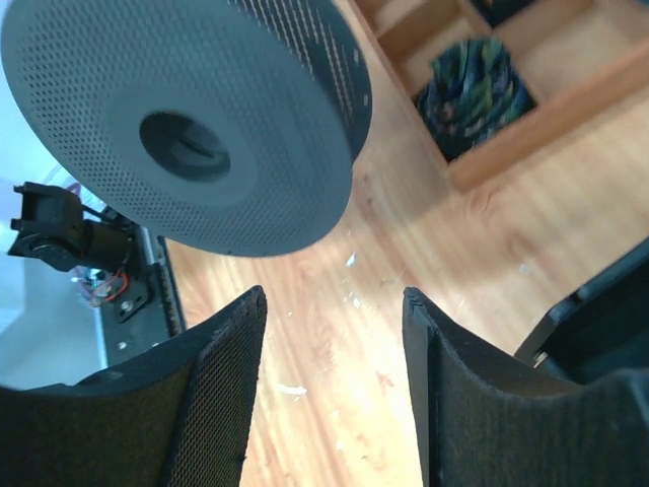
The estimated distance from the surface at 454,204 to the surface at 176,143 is 233 millimetres.
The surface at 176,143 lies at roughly 273 millimetres from the camera.
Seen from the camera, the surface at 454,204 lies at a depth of 379 millimetres.
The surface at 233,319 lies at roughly 111 millimetres from the camera.
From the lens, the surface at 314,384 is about 413 millimetres away.
